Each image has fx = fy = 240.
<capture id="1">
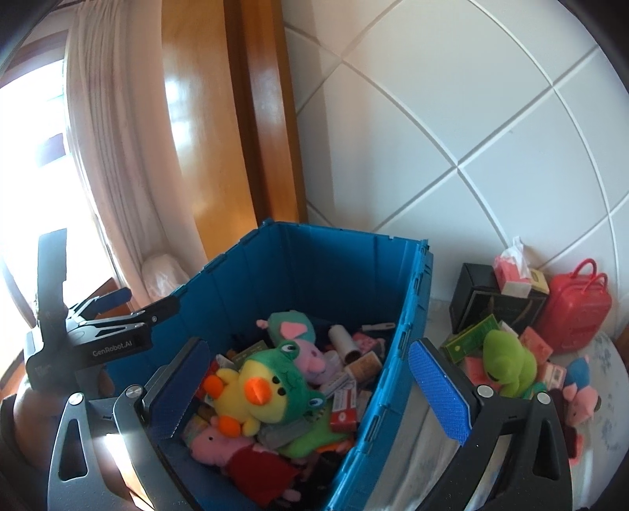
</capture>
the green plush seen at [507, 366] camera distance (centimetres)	34.5
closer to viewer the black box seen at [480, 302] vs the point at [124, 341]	point at [124, 341]
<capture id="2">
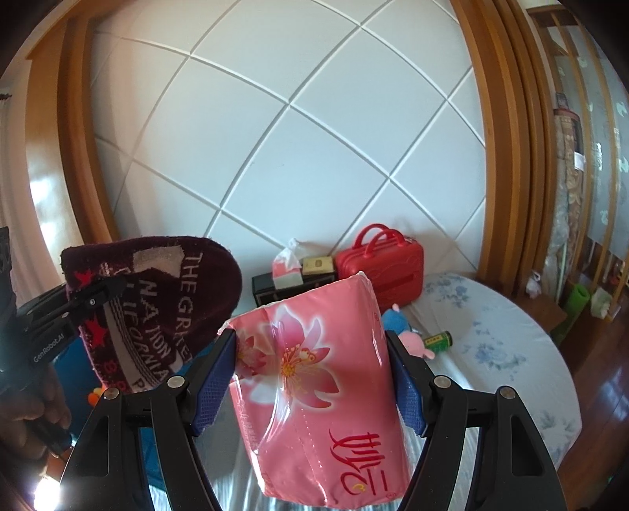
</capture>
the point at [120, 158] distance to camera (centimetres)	63.6
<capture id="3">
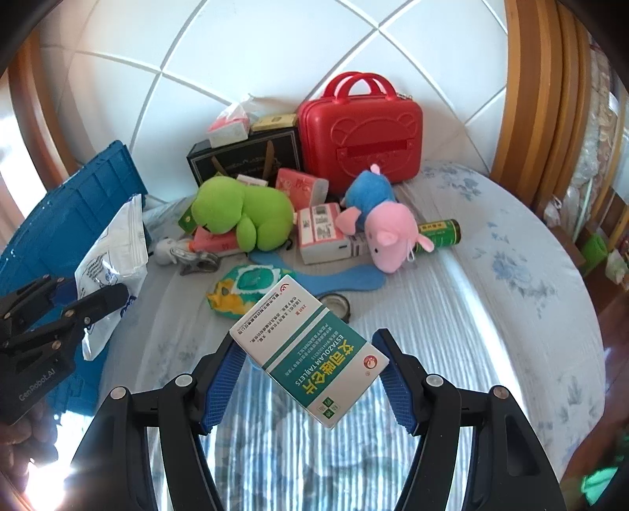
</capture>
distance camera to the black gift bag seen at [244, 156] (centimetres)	52.5
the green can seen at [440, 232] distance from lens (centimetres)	39.9
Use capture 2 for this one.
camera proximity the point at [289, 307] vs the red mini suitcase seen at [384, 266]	point at [289, 307]
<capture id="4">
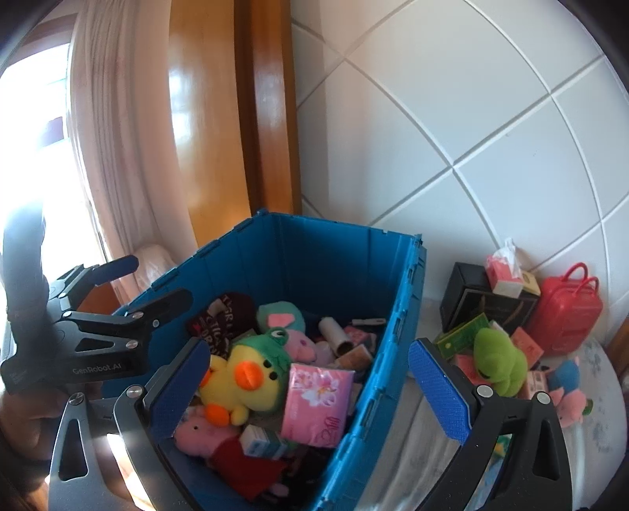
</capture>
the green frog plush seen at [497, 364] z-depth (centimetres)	36.1
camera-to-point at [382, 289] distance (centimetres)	58.3
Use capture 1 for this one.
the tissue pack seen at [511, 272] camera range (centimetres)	44.7
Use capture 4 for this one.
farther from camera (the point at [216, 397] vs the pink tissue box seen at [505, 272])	pink tissue box seen at [505, 272]
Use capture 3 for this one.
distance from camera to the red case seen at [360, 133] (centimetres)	46.1
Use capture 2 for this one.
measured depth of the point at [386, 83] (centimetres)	62.2
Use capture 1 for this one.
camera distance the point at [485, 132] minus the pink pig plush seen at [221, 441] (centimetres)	10.7
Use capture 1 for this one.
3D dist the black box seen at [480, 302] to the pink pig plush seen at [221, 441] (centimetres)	66.4
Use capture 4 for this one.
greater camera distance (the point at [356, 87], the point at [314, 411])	point at [356, 87]
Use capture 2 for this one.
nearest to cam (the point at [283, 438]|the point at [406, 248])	point at [283, 438]
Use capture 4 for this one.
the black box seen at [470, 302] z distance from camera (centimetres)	54.0
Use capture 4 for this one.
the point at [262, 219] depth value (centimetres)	60.8
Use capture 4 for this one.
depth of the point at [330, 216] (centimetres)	76.9
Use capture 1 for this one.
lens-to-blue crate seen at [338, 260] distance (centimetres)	59.8
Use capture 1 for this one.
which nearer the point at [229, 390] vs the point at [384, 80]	point at [229, 390]
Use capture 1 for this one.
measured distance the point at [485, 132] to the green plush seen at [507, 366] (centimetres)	55.1
